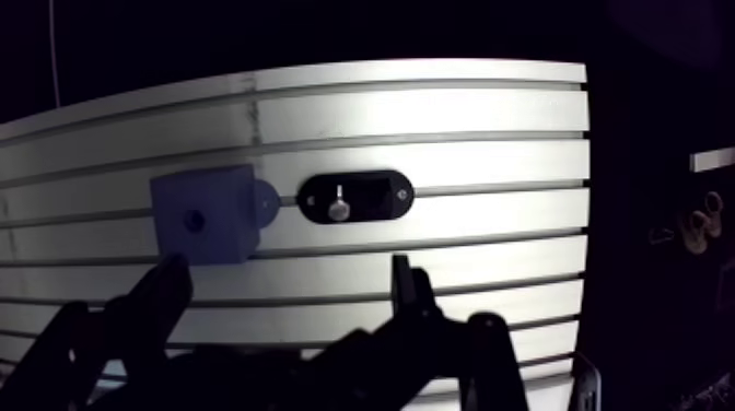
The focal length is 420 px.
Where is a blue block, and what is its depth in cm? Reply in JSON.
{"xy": [216, 204], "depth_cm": 31.3}
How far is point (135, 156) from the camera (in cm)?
37.1
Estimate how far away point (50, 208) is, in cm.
37.8
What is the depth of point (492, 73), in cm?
36.6
